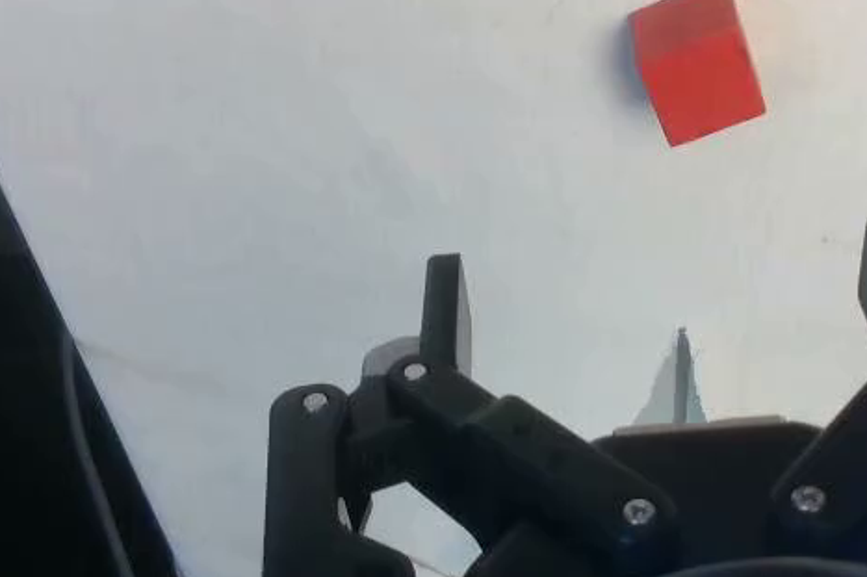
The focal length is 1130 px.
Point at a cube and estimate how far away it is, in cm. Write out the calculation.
Pixel: (698, 64)
Edge pixels: (642, 82), (746, 44)
Apparent size = sqrt((746 - 642)^2 + (82 - 44)^2) = 111 px
Actual size ≈ 4.9 cm
Distance = focal length * actual size / apparent size = 1130 * 4.9 / 111 = 49.9 cm
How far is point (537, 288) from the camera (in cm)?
67.9
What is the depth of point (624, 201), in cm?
63.4
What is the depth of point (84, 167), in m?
0.619
